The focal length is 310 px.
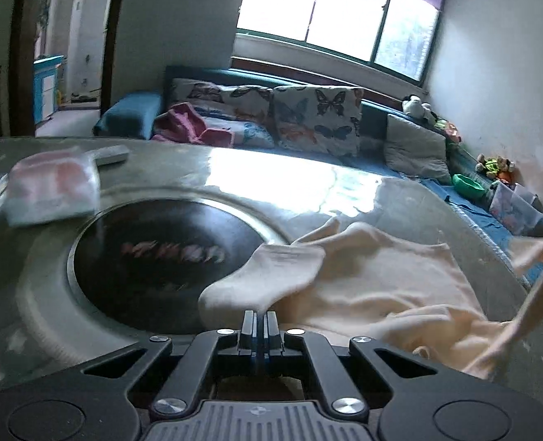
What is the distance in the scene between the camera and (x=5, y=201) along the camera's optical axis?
230 mm

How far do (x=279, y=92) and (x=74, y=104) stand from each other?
9.034 ft

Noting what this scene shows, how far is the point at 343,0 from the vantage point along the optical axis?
2.257 metres

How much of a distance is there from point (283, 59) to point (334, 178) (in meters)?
2.233

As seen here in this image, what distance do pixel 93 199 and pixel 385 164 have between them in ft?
6.870

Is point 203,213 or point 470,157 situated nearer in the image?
point 203,213

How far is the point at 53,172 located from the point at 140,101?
1.268 metres

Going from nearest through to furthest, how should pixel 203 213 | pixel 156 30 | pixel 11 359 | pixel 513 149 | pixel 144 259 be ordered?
1. pixel 11 359
2. pixel 144 259
3. pixel 203 213
4. pixel 156 30
5. pixel 513 149

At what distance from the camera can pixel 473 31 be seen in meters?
1.985

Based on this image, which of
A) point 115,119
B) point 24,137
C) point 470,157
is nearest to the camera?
point 24,137

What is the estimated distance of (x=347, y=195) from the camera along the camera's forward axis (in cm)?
54.2

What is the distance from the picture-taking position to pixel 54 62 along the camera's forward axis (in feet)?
6.923

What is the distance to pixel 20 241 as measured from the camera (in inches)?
9.94

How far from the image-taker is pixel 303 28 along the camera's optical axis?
2386 millimetres

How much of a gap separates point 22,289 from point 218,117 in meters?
1.594

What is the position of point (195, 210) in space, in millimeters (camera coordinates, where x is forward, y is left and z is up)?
(387, 99, 14)

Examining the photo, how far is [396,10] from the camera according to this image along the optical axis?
2.342 meters

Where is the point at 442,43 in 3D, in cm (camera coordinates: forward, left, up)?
(241.8, -178.5, 188.2)

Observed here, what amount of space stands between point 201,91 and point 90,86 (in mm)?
2626

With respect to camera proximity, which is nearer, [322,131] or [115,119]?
[115,119]

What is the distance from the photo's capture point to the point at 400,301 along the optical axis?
305 mm

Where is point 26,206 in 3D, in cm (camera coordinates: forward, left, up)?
(24.0, 25.1, 2.1)

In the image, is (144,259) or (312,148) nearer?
(144,259)
